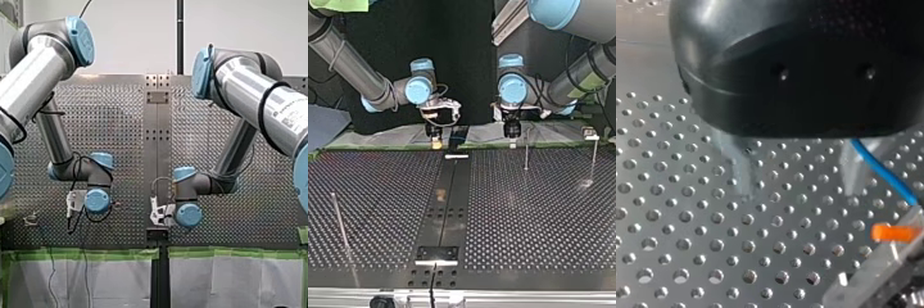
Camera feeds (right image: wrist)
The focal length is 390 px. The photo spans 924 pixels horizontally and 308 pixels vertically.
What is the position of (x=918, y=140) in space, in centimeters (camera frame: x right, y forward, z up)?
(13.2, 34.9, 1.2)

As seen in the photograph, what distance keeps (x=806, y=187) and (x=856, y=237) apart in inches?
1.98

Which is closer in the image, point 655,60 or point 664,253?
point 664,253

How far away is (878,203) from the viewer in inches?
11.64

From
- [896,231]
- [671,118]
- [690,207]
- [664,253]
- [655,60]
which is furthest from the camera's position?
[655,60]

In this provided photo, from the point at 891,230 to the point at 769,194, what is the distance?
0.203 metres

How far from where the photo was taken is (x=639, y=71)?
0.334m

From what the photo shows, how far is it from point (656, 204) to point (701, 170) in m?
0.042

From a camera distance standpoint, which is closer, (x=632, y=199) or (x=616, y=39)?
(x=632, y=199)

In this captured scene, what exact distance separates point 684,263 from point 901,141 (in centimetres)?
21.4

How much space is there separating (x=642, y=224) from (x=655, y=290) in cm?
4.4

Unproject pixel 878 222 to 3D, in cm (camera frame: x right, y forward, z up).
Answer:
(7.8, 27.9, -5.0)

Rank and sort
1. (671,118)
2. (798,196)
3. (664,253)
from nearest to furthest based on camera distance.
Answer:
(664,253) < (798,196) < (671,118)

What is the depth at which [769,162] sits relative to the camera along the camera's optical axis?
295 millimetres

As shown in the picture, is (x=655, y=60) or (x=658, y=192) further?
(x=655, y=60)

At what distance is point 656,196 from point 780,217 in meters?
0.084

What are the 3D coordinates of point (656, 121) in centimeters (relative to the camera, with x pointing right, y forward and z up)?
(-8.7, 30.0, 2.5)

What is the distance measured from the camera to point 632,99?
1.016 ft

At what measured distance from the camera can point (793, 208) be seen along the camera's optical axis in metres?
0.273

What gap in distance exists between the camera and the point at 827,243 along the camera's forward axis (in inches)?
10.20

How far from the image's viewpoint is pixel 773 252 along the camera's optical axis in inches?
9.72

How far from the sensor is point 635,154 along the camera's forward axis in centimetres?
27.6

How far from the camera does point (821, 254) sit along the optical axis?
0.252 meters
